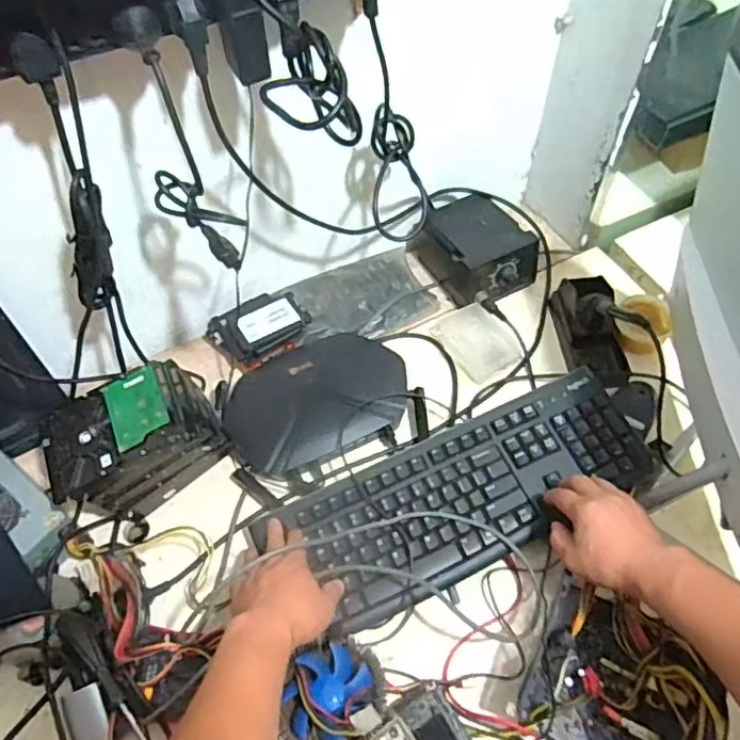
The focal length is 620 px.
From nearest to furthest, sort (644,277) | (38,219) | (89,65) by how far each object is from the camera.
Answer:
(89,65) → (38,219) → (644,277)

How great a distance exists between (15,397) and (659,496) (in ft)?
2.444

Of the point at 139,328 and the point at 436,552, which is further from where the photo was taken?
the point at 139,328

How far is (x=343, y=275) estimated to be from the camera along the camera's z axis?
87.5cm

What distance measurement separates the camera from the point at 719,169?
573mm

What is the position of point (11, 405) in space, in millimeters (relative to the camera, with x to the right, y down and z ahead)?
(-426, 42, 735)

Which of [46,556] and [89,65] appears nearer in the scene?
[89,65]

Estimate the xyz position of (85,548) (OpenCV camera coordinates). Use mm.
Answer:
(-298, 187, 649)

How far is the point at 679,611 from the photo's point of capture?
46.9cm

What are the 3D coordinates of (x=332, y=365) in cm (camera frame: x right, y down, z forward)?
(-4.9, -0.6, 79.4)

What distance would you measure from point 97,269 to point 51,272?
121 mm

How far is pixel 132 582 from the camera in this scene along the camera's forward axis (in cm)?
61.0

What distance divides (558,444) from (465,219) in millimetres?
335

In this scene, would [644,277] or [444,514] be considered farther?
[644,277]

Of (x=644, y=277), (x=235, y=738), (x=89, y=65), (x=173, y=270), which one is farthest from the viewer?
(x=644, y=277)

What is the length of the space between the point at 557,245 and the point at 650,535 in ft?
1.721

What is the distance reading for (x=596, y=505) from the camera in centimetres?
57.4

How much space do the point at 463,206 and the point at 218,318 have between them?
374 millimetres

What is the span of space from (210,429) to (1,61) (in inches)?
14.99

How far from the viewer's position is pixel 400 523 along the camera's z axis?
2.195 ft

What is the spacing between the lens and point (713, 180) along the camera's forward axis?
0.596 meters

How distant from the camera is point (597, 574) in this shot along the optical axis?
1.804 ft

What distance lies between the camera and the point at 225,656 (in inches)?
17.70
